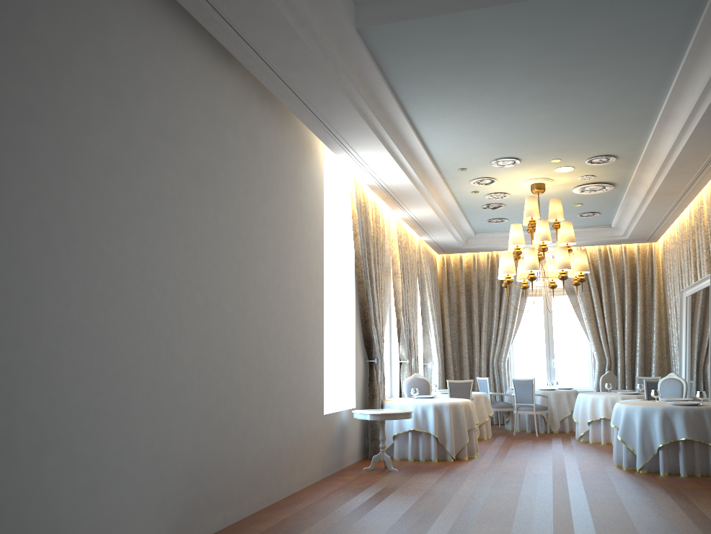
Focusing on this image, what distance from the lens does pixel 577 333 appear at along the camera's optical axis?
21017mm

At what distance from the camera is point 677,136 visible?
7813 millimetres

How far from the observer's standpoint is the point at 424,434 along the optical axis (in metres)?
9.25

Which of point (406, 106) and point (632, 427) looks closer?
point (406, 106)

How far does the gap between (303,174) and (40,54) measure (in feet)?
13.7

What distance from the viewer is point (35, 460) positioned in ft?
11.6

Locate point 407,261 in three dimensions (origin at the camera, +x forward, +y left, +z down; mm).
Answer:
(12442, -1019, -105)

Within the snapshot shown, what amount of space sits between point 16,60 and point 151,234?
1484mm

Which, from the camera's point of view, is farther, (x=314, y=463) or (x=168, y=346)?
(x=314, y=463)

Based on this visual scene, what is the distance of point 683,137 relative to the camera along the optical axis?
7832mm

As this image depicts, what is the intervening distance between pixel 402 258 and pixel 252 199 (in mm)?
6105

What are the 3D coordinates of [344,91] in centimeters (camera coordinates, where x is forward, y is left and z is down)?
(641, 11, -176)

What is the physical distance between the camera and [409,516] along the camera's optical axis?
5.84 meters

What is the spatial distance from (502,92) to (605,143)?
2431 mm

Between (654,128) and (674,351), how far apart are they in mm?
6907

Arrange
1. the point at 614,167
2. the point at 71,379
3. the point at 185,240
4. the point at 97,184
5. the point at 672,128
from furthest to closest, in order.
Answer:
the point at 614,167, the point at 672,128, the point at 185,240, the point at 97,184, the point at 71,379

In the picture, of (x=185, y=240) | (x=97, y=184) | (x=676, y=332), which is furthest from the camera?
(x=676, y=332)

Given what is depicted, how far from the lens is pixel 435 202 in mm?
10921

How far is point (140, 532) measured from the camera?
4377mm

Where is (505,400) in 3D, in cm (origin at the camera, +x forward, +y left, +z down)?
(1382, -326, 290)

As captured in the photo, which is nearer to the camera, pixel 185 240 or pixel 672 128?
pixel 185 240

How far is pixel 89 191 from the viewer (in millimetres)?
4073

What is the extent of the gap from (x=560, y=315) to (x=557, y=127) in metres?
14.3
